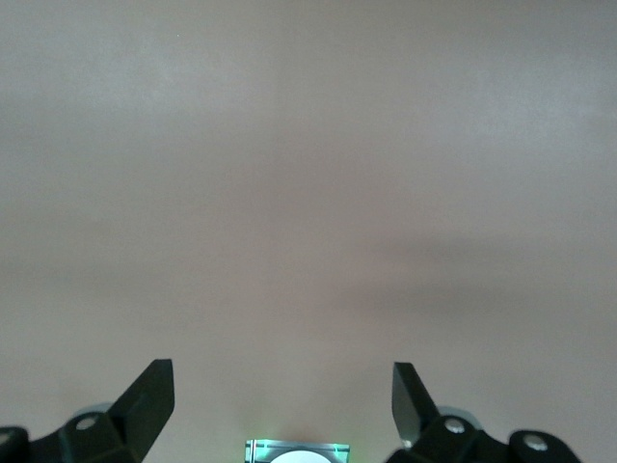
Check if the spot at pixel (297, 320) is closer to camera than the spot at pixel (422, 409). Return JSON. -> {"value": false}
Taking the spot at pixel (583, 158) as the reference, how far behind it is the spot at pixel (241, 397) in depth, in centimetres? Return JSON. -> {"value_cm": 9.2}
Find the real distance, not the image one, between the spot at pixel (228, 116) and the spot at pixel (422, 409). Answer in centimetres. Return JSON. -> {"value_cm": 51.9}
Judge whether the spot at pixel (563, 314) lies more than 40 centimeters away from the camera. Return JSON. -> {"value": true}
Between the spot at pixel (583, 158) and the spot at pixel (563, 314), what's the distance, in centimetres? Return JSON. -> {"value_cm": 27.1}
Estimate the camera's range to the spot at pixel (228, 116). Answer in centimetres. Return JSON. -> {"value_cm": 55.3}
So how far away from us is the spot at pixel (49, 196) in this picture, in centimetres? Return JSON. -> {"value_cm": 57.5}
